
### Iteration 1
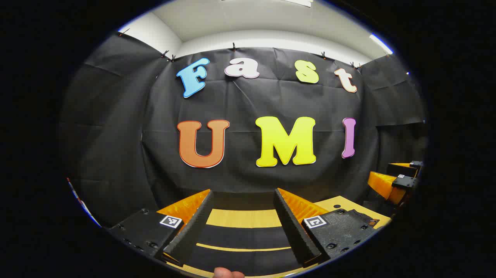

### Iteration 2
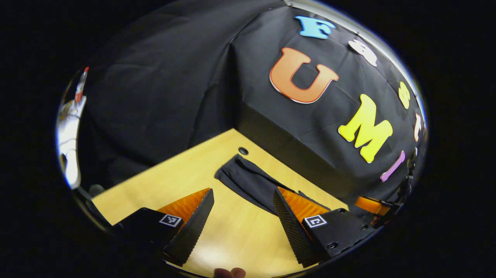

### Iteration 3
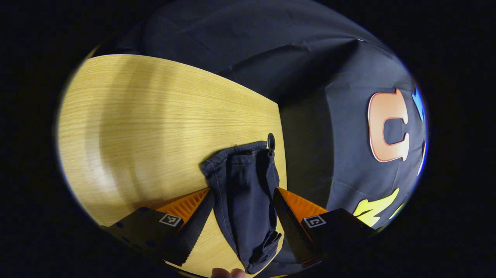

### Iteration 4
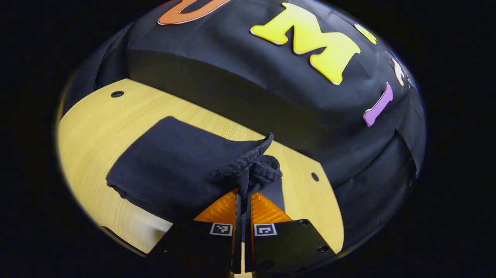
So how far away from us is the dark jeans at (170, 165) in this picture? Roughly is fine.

The dark jeans at (170, 165) sit about 170 millimeters away.

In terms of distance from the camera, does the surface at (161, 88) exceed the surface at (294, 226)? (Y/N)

Y.

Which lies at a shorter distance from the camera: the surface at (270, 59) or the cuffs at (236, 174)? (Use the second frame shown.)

The closer one is the cuffs at (236, 174).

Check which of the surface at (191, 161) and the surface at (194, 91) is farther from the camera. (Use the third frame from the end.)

That's the surface at (194, 91).

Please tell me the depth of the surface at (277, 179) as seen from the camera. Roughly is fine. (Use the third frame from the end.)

It's about 530 millimeters away.

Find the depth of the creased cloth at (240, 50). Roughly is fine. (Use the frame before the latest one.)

The creased cloth at (240, 50) sits about 325 millimeters away.

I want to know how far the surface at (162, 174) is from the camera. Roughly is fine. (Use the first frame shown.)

It's 638 millimeters away.

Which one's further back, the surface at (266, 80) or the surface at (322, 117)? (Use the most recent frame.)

The surface at (322, 117), it's more distant.

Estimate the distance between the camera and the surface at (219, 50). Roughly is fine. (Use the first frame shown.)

Around 717 millimeters.

